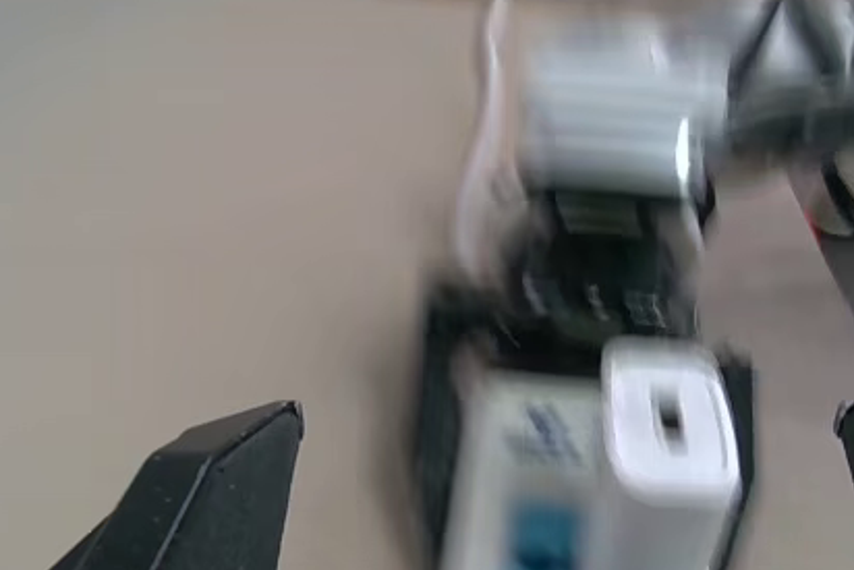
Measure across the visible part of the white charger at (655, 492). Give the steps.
Actual size ≈ 2.4 cm
Opposite edges: (601, 486), (734, 501)
Size in pixels = √((734 - 601)² + (501 - 486)²) = 134 px
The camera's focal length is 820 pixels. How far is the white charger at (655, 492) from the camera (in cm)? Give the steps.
Depth = focal length · actual size / size in pixels = 820 · 2.4 / 134 = 14.7 cm
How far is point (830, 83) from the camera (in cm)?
28.4
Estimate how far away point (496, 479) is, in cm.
20.2
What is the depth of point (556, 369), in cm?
24.2
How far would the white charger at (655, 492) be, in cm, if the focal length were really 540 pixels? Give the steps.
Depth = focal length · actual size / size in pixels = 540 · 2.4 / 134 = 9.7 cm
